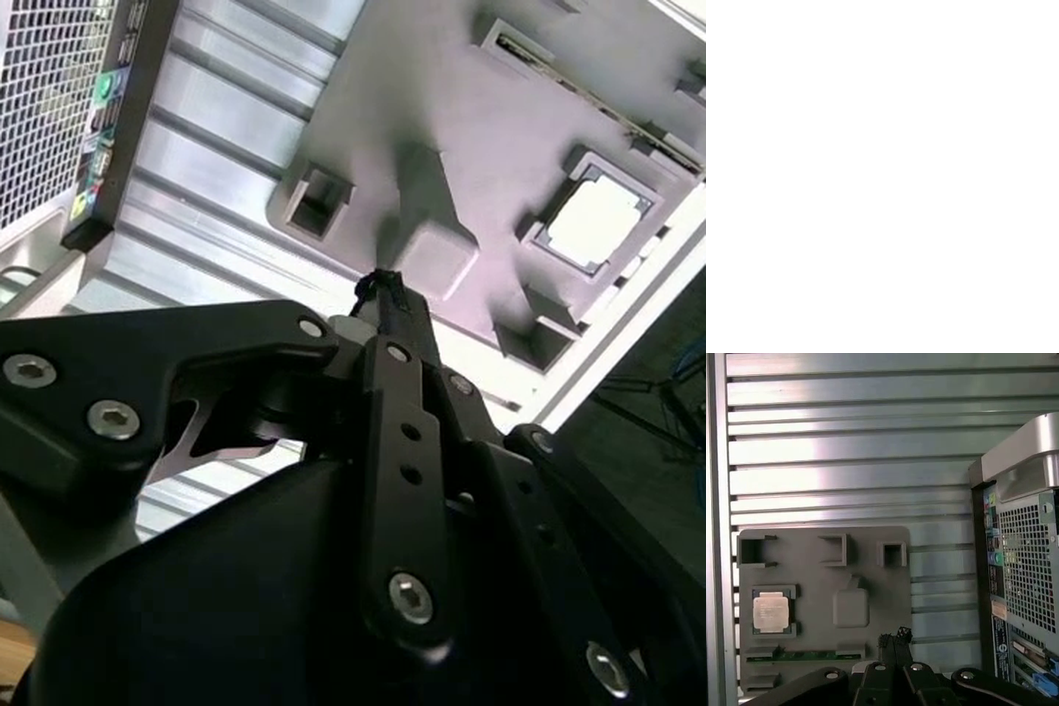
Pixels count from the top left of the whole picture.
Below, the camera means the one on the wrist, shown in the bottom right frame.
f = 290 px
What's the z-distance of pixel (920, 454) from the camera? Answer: 15.4 in
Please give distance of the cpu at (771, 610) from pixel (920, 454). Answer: 10.9 in
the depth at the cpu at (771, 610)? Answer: 13.8 in
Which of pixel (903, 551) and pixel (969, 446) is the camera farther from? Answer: Pixel (969, 446)
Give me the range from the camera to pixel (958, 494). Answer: 15.4 in
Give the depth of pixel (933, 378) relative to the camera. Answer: 15.6 in
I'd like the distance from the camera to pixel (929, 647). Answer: 15.0 in
